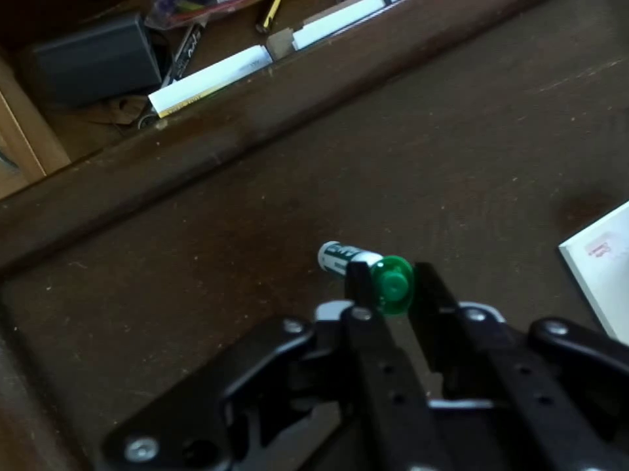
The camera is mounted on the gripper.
The green cap @ (392, 284) and the surface at (533, 430) differ in depth, and the closer of them is the surface at (533, 430).
In this image, the depth of the surface at (483, 186) is roughly 296 mm.
The camera is separated from the surface at (316, 33) by 349 mm.
